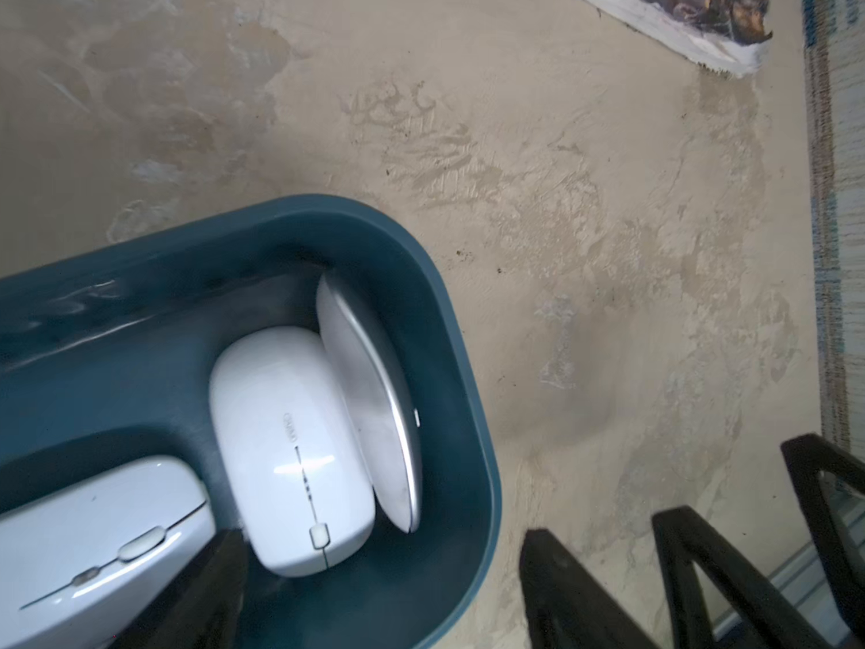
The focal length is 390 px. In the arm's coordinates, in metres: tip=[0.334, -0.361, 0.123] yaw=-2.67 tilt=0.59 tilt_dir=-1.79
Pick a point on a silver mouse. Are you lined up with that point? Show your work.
Silver mouse: at (372, 405)
Going straight down, the gripper lands at: (324, 457)
Error right in the picture ≈ 0.016 m
Error up in the picture ≈ 0.020 m
Picture right, in the arm's axes = (cos(yaw), sin(yaw)) = (cos(-2.67), sin(-2.67)) = (-0.891, -0.454)
Picture up, in the arm's axes = (-sin(yaw), cos(yaw)) = (0.454, -0.891)
Move = error right × picture right + error up × picture up = 0.016 × (-0.891, -0.454) + 0.020 × (0.454, -0.891) = (-0.005, -0.025) m
Goal = tip + move = (0.334, -0.361) + (-0.005, -0.025) = (0.329, -0.386) m
Length of the move = √((-0.005)² + (-0.025)²) = 0.025 m
Lined up (within 0.02 m)? 0.025 ≥ 0.02, so no
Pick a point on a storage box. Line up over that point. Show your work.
Storage box: at (93, 351)
Going straight down, the gripper lands at: (324, 457)
Error right in the picture ≈ -0.082 m
Error up in the picture ≈ 0.041 m
Picture right, in the arm's axes = (cos(yaw), sin(yaw)) = (cos(-2.67), sin(-2.67)) = (-0.891, -0.454)
Picture up, in the arm's axes = (-sin(yaw), cos(yaw)) = (0.454, -0.891)
Move = error right × picture right + error up × picture up = -0.082 × (-0.891, -0.454) + 0.041 × (0.454, -0.891) = (0.092, 0.001) m
Goal = tip + move = (0.334, -0.361) + (0.092, 0.001) = (0.426, -0.360) m
Length of the move = √(0.092² + 0.001²) = 0.092 m
Already lined up (within 0.02 m)? 0.092 ≥ 0.02, so no
